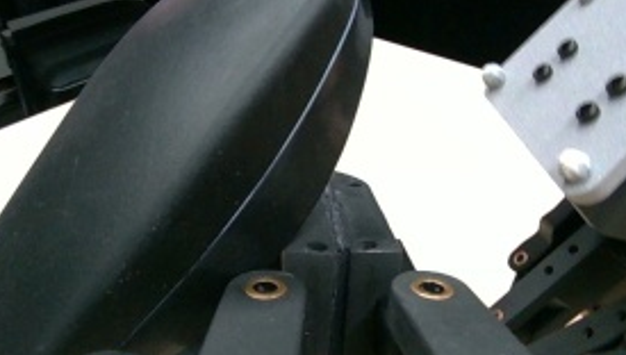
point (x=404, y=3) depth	1.231m.
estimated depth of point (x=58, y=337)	0.070m.
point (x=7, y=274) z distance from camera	0.079m.
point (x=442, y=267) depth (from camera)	0.274m.
